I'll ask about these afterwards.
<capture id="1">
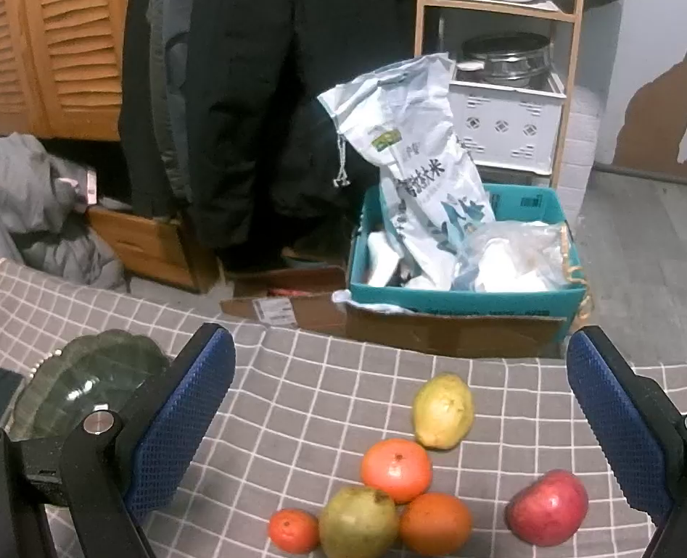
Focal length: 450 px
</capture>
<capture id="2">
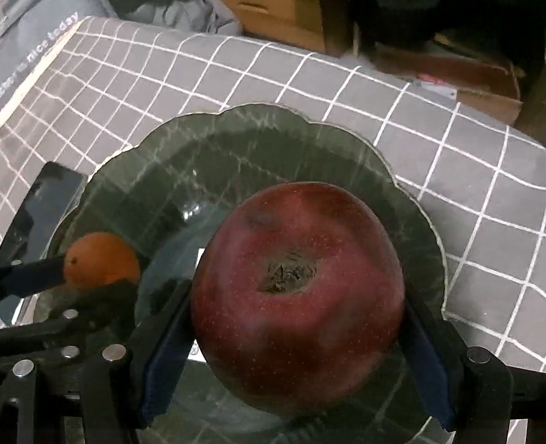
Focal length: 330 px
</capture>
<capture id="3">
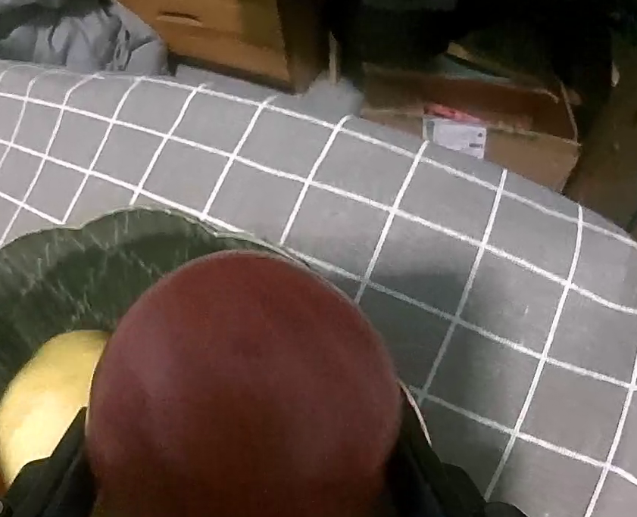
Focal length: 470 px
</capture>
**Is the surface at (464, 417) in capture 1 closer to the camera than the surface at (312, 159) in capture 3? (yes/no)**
no

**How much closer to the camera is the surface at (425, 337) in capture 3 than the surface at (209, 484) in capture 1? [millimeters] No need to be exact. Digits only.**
214

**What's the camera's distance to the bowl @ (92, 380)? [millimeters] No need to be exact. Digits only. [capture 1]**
498

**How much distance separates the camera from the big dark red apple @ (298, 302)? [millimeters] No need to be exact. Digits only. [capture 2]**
77

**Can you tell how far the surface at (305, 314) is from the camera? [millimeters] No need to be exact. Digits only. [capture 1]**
902

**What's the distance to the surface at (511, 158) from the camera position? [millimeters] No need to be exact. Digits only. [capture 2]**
172

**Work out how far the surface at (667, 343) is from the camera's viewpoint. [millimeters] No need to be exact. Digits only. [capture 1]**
895

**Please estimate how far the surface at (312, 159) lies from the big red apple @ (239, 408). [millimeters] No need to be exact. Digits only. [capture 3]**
160

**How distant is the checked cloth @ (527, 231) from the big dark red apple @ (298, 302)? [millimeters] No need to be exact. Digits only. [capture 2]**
160

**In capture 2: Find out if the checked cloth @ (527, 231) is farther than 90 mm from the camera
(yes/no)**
yes

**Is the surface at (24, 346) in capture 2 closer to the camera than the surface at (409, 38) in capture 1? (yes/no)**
yes

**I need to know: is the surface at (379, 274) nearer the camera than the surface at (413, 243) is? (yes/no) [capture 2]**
yes

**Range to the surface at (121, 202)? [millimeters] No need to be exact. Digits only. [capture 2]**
221

